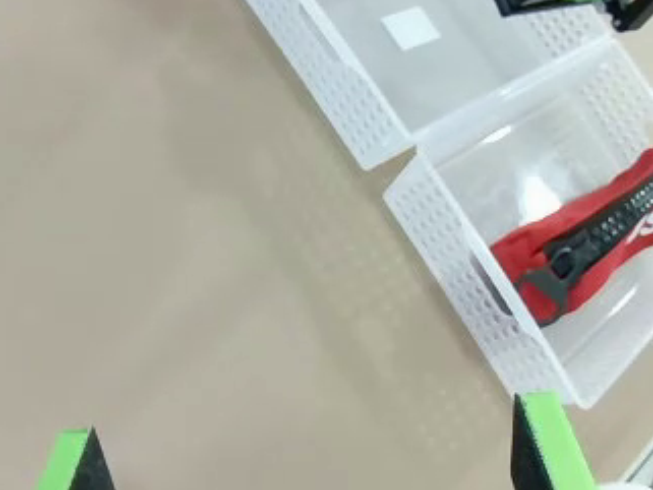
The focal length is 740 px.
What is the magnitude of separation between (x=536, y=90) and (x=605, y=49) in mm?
108

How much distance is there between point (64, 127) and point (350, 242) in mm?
216

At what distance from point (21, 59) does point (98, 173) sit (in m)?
0.102

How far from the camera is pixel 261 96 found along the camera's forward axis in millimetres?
540

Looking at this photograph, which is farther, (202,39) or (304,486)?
(202,39)

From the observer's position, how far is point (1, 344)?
0.402m

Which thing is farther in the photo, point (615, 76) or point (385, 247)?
point (615, 76)

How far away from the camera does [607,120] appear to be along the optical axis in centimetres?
67.2

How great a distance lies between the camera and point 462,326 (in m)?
0.543

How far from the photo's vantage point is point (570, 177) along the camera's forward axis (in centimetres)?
64.6

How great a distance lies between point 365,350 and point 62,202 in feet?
0.739

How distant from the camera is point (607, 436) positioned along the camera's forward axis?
56.8 centimetres

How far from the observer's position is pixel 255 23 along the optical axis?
0.561m

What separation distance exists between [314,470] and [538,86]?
1.154ft

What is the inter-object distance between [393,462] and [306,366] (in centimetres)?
8.9

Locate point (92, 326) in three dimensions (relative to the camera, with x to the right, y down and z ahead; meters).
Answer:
(-0.141, 0.050, 0.430)

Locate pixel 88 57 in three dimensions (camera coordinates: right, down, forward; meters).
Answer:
(-0.166, -0.132, 0.490)

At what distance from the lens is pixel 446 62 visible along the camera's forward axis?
2.067 ft

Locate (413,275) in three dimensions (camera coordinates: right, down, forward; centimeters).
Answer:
(6.5, 2.3, 54.0)

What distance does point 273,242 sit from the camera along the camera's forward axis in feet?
1.647

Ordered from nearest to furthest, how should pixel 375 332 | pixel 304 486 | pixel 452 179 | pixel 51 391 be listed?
pixel 51 391, pixel 304 486, pixel 375 332, pixel 452 179

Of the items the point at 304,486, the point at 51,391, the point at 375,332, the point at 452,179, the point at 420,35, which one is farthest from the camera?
the point at 420,35

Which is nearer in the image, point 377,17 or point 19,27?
point 19,27
